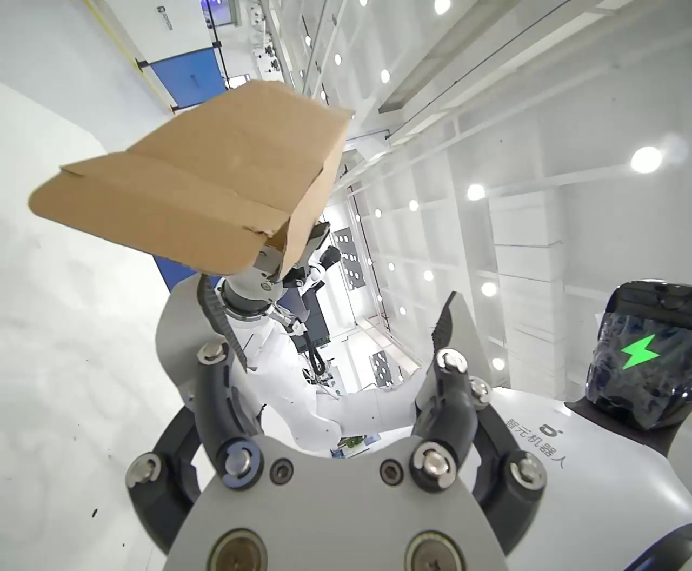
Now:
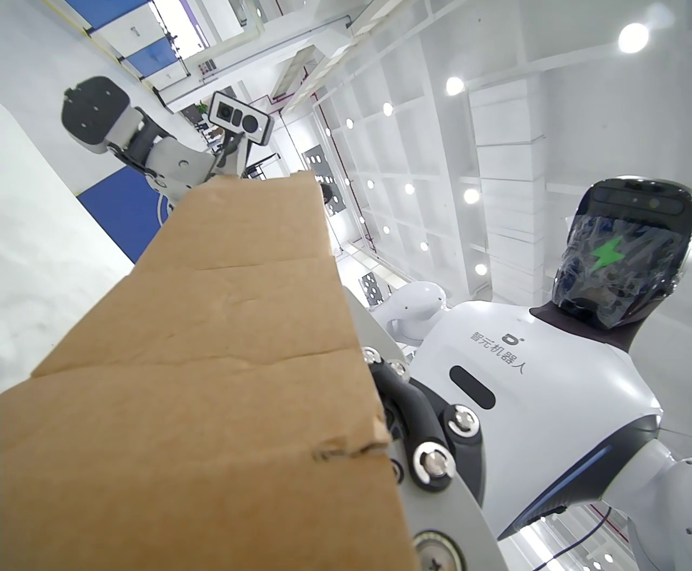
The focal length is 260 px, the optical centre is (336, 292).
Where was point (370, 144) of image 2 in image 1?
[395, 231]
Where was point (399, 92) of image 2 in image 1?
[425, 193]
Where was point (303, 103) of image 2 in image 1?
[339, 192]
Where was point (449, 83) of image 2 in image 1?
[471, 190]
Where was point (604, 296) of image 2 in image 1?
[639, 394]
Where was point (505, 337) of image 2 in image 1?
[542, 428]
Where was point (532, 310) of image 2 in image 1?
[567, 404]
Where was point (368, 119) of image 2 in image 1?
[395, 211]
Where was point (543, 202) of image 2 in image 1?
[562, 303]
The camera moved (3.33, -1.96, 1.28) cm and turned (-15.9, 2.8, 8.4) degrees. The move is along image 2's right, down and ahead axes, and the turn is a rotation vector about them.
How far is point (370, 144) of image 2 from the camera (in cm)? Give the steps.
Match in image 1: (395, 231)
Lens distortion: small
Corrected for the turn = (395, 231) rotated by (15.9, -2.8, -8.4) degrees = (372, 140)
Disparity in y = 140 - 144 = -4 px, too small to triangulate
Estimated depth ≈ 728.5 cm
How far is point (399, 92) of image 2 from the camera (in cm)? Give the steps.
Match in image 1: (425, 193)
Lens distortion: too large to triangulate
Estimated depth ≈ 601.8 cm
